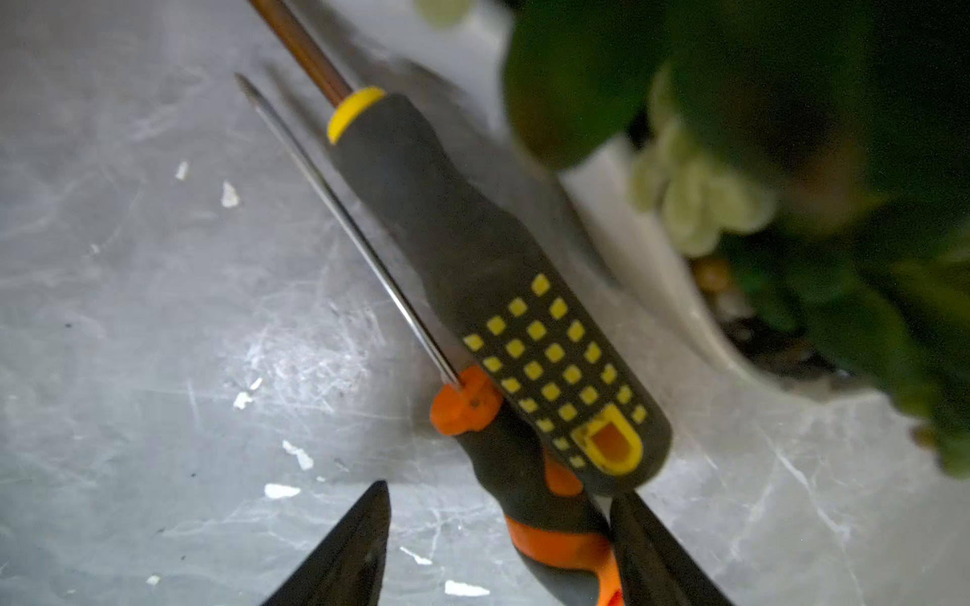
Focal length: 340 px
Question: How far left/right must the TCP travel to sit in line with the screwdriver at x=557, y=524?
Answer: Should be 0.7 inches to the right.

